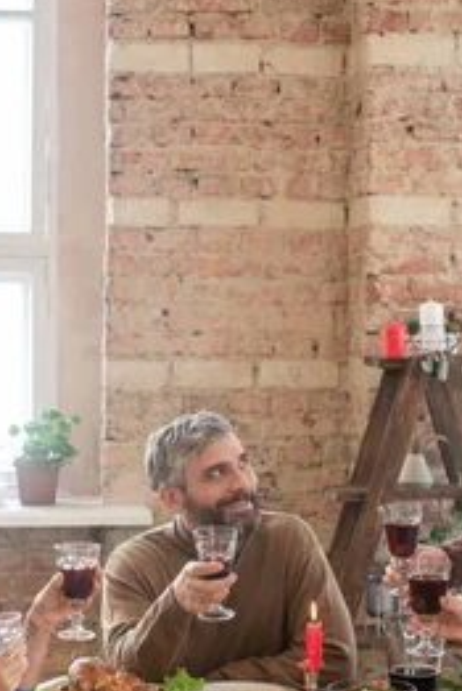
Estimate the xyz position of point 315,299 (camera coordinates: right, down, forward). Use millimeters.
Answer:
(257, -140, 4754)

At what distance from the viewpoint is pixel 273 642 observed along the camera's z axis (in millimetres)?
3220

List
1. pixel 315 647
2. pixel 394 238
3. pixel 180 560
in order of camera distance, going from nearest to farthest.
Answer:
1. pixel 315 647
2. pixel 180 560
3. pixel 394 238

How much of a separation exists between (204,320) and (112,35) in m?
0.88

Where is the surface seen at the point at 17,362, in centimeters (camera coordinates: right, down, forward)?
(-66, 5, 487)

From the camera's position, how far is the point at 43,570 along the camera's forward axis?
4652 millimetres

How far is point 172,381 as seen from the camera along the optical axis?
4.68 metres

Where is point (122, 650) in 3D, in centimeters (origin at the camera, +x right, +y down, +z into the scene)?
(-21, 59, 305)

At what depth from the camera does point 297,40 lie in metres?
4.73

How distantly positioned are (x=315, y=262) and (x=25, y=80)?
3.45 feet

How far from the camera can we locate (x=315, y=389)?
15.6 ft

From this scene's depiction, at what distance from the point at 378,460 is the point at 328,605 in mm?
1118

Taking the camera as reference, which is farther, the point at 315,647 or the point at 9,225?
the point at 9,225

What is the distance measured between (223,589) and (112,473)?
1870 mm

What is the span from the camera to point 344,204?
4.77m

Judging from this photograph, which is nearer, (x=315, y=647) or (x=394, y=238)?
(x=315, y=647)

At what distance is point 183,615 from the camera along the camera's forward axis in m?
2.95

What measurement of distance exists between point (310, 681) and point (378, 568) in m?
1.89

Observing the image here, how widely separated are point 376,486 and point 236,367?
2.25 feet

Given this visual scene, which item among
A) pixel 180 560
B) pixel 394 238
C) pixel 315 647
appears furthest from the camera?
pixel 394 238

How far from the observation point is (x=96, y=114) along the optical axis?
15.8ft

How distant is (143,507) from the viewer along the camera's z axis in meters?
4.61
